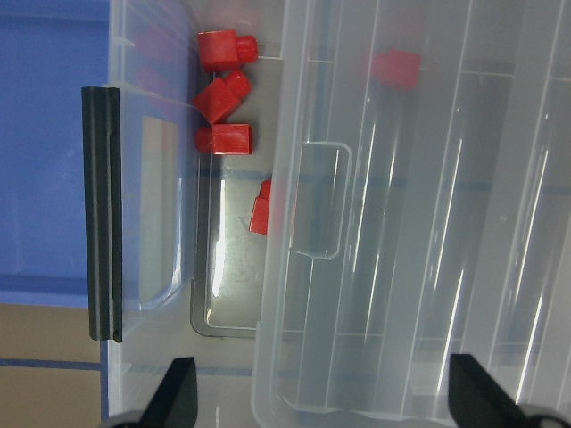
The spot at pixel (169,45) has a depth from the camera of 14 inches.
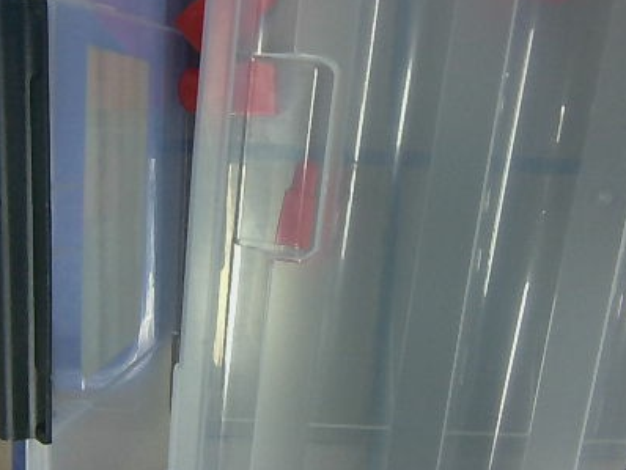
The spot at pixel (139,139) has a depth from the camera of 15 inches.
